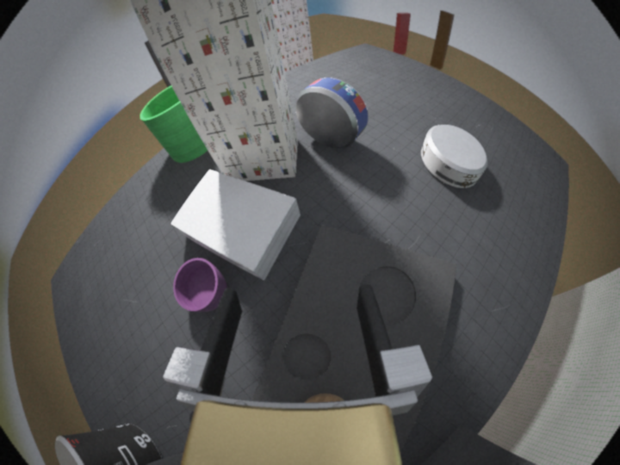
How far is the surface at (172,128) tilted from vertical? 2°
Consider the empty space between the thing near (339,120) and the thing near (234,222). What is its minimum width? 9.8 cm
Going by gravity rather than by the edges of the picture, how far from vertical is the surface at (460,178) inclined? 0°
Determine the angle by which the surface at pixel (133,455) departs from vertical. 0°
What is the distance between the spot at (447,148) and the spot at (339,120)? 12.8 cm
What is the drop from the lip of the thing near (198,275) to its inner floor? 2.1 cm
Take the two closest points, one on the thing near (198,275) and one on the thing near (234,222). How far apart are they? 1.1 cm
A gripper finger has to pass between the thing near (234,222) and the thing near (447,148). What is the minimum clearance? 16.4 cm
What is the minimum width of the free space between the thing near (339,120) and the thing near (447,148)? 7.4 cm
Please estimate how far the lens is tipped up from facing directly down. 26°
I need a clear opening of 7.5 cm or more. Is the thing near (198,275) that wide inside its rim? no
